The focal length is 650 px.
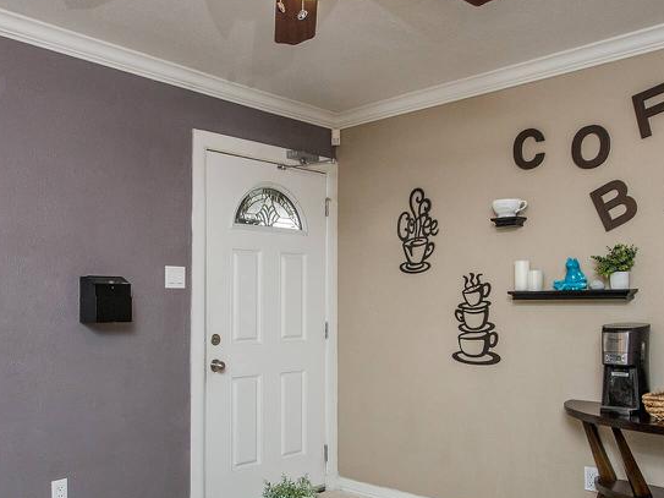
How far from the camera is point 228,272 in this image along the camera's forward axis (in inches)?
155

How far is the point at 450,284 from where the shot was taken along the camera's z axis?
3.91 metres

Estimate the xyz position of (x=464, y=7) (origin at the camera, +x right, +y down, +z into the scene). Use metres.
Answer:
(0.58, -1.03, 2.95)

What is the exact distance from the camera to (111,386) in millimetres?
3321

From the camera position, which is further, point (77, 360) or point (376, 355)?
point (376, 355)

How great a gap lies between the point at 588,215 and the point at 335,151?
187cm

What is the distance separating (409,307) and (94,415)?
1940 mm

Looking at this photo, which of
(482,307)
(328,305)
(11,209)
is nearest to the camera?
(11,209)

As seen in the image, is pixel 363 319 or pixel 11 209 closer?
pixel 11 209

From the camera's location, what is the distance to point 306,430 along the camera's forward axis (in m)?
4.25

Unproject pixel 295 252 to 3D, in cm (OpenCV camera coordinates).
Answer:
(-24, 4, 432)

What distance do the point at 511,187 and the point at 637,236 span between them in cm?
75

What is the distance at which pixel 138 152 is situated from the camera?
11.6ft

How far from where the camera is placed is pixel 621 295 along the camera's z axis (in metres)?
3.14

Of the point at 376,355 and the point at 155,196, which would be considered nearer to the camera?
the point at 155,196

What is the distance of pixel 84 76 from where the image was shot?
11.1ft

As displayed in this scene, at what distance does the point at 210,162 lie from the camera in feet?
12.7

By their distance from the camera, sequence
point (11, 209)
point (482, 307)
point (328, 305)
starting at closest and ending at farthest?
point (11, 209) → point (482, 307) → point (328, 305)

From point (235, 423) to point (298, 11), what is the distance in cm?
260

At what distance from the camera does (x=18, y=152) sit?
312 centimetres

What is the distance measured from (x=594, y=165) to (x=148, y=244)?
237 cm

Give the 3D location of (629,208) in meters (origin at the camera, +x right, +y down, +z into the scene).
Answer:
(1.47, -0.19, 3.23)

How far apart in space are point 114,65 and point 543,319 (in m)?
2.60
